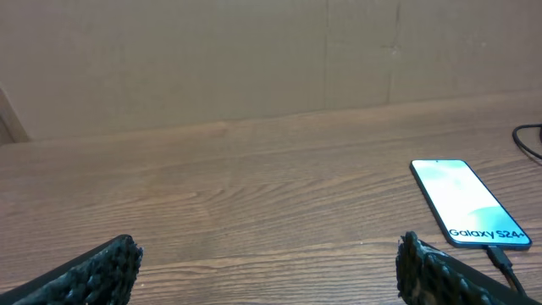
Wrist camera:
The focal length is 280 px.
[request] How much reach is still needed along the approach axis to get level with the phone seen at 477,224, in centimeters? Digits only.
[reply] 16.9
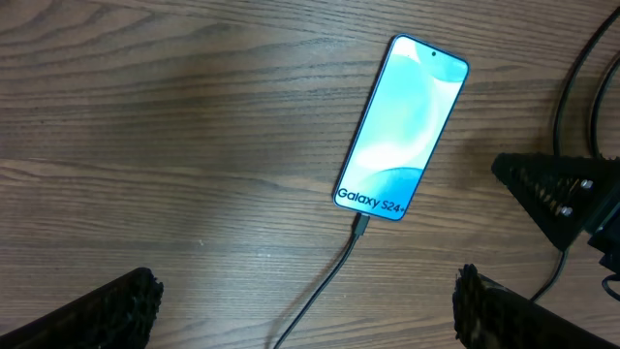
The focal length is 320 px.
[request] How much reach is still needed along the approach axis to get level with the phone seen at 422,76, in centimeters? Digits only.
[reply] 21.4
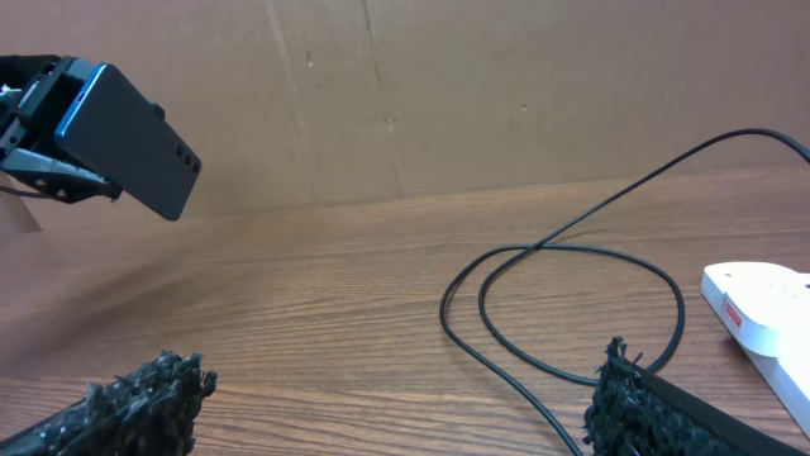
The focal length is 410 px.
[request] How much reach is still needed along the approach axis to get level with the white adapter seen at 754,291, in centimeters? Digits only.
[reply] 15.7
